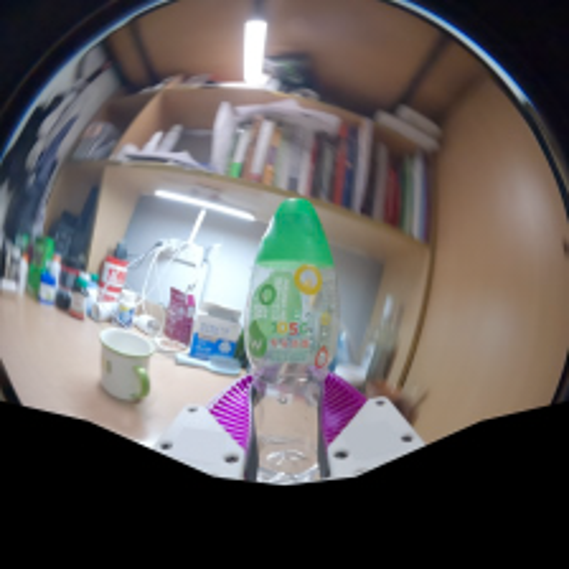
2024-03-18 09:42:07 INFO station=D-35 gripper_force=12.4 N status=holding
How far does the spot at x=278, y=133 sit from the pale green cup at x=125, y=364? A rough figure will do. I get 64 cm.
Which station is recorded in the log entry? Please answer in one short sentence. The recorded station is D-35.
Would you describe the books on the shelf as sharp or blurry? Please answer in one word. Blurry
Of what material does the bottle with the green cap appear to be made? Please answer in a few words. Clear plastic
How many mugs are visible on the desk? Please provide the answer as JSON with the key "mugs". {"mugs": 1}
Depth to the pale green cup at x=125, y=364, please. A rough figure will do. I'd say 23 cm.
